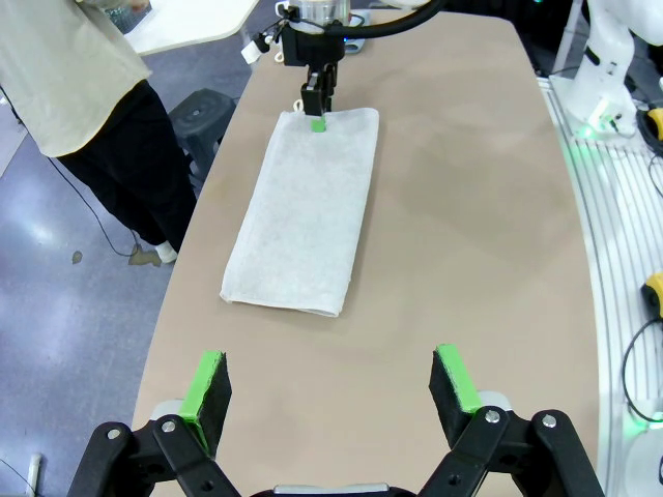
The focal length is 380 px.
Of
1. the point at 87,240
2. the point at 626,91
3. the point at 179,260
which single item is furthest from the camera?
the point at 87,240

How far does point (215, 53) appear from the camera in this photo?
7.833 ft

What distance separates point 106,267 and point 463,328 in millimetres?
1753

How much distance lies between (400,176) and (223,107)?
44.61 inches

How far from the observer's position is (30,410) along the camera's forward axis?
1330 mm

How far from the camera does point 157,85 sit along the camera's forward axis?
230.2 cm

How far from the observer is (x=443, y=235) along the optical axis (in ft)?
1.621

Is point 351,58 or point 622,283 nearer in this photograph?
point 622,283

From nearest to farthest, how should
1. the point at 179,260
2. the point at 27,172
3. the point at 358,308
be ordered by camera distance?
1. the point at 358,308
2. the point at 179,260
3. the point at 27,172

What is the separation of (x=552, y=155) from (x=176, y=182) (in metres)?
0.899

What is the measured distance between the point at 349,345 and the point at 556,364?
262mm

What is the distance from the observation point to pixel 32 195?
2.016 metres

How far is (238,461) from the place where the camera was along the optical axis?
1.280 ft

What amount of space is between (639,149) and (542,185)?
504mm

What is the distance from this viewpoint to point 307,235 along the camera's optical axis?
51.5 centimetres

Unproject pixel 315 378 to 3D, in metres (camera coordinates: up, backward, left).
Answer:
(-0.144, -0.429, 0.018)

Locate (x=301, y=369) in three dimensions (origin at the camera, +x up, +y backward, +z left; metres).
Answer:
(-0.135, -0.436, 0.034)

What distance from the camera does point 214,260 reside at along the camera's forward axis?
1.714ft

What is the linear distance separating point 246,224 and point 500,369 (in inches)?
15.49

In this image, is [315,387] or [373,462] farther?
[315,387]

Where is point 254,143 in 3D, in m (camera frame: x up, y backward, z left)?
(0.195, -0.622, 0.131)

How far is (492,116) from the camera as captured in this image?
589mm

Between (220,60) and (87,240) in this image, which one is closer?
(87,240)
